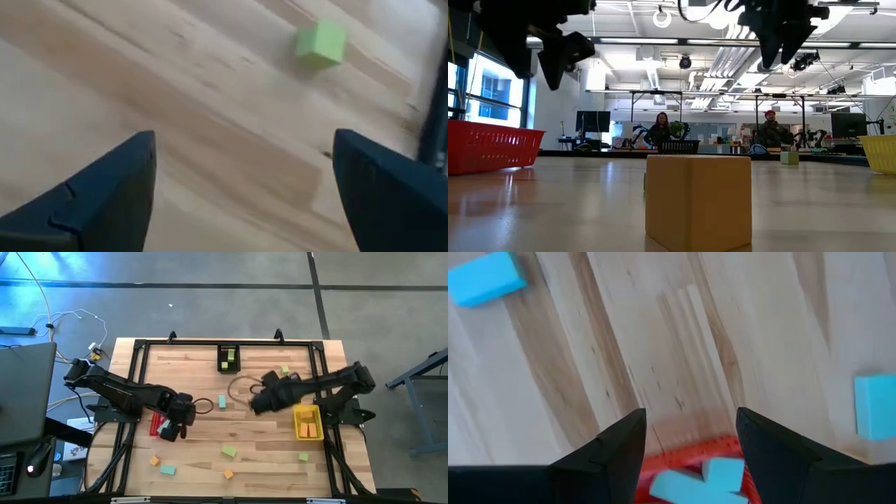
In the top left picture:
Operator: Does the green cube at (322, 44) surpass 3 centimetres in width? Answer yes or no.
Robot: Yes
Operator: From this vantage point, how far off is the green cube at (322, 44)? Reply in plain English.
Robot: The depth is 33.0 centimetres.
